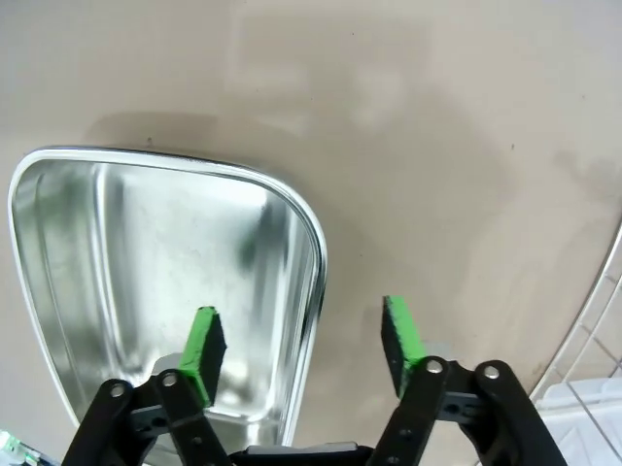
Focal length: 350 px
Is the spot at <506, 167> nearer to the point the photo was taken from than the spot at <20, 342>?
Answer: yes
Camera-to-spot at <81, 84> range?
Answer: 137 millimetres
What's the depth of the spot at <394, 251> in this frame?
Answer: 167 millimetres
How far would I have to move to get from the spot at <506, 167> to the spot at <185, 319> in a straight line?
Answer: 185 millimetres
